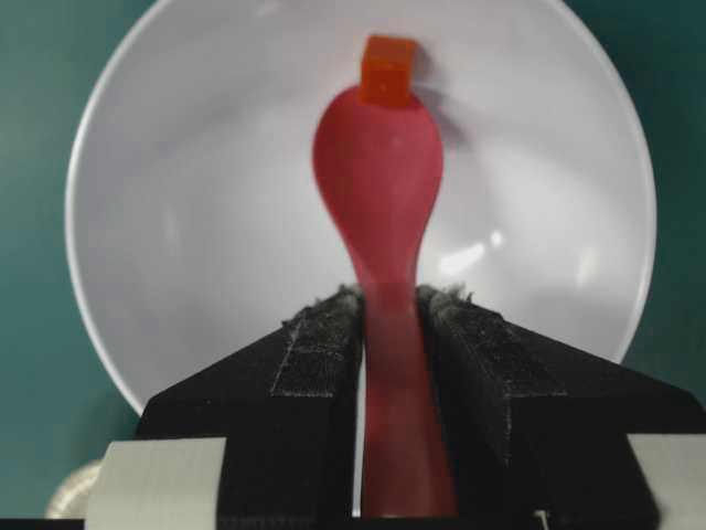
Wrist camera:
Between the surface at (x=17, y=300) and the red block at (x=387, y=70), what's the distance? Tell me briefly. Answer: Around 16.6 cm, point to point.
Work out how far the surface at (x=493, y=107) is from the camera's viewpoint. Answer in a sentence. Answer: The surface at (x=493, y=107) sits about 21.9 cm away.
For this image, is the surface at (x=588, y=117) less than 47 cm away from the camera? Answer: yes
Looking at this photo, is the surface at (x=528, y=138) or the surface at (x=88, y=94) farther from where the picture was taken? Tell me briefly. Answer: The surface at (x=88, y=94), I'd say.
What is the distance between the camera and the surface at (x=237, y=256)? Tell me briefly. Answer: About 23.6 cm.
The surface at (x=17, y=300) nearer to the lens than the red block at (x=387, y=70)? Answer: no
